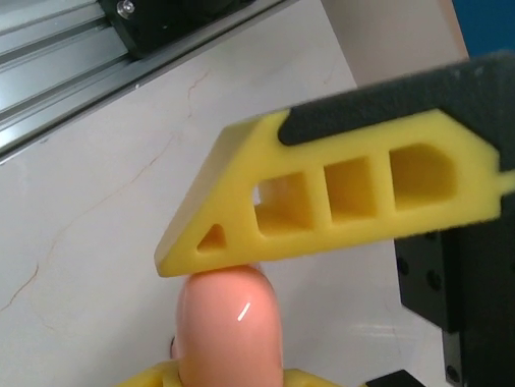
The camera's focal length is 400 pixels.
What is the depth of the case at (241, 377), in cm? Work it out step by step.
True size ≈ 1.9 cm
Edge pixels: (181, 377), (282, 377)
Apparent size = 282 - 181 = 101 px
Distance = focal length · true size / apparent size = 400 · 1.9 / 101 = 7.5 cm
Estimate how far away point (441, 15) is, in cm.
52.9
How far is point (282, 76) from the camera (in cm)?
45.5
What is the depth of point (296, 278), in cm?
43.1
